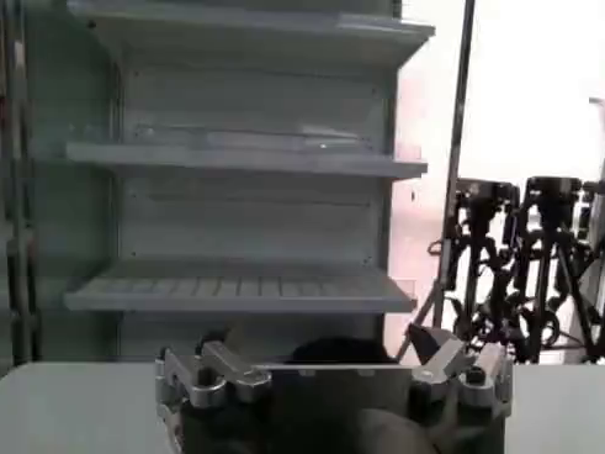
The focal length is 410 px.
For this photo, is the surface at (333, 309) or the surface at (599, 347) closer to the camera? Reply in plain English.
Should be the surface at (333, 309).
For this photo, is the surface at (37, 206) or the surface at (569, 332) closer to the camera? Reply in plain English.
Should be the surface at (37, 206).
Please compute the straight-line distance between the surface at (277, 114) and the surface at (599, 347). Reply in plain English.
It's about 4.5 ft.
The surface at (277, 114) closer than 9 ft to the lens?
Yep
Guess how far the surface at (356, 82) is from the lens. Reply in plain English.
Roughly 4.6 ft from the viewpoint.
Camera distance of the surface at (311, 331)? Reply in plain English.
Close to 4.7 ft.
